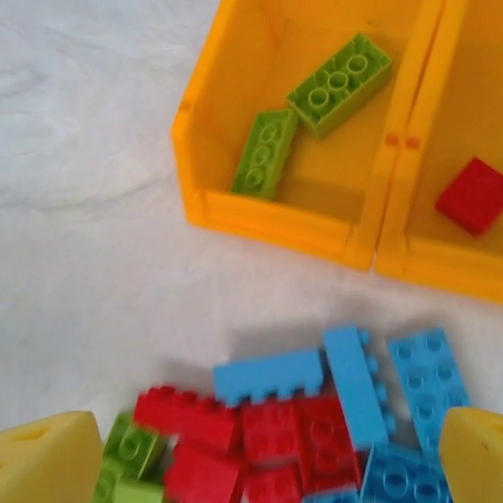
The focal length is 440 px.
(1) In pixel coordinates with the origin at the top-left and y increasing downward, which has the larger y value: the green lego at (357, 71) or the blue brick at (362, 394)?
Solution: the blue brick
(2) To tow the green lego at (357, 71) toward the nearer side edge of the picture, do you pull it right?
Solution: yes
